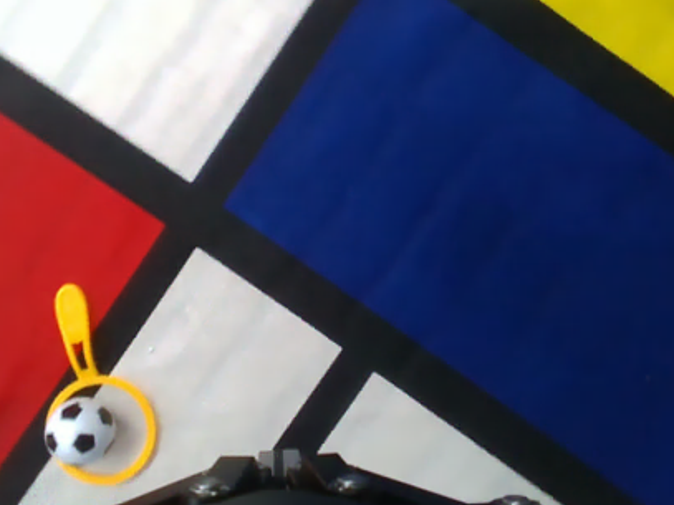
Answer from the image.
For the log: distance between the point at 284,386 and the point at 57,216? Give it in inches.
6.1
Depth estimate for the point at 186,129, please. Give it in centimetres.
40.3
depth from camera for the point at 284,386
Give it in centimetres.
40.8
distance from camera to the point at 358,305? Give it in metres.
0.408
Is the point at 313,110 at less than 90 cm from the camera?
yep
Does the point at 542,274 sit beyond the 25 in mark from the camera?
nope
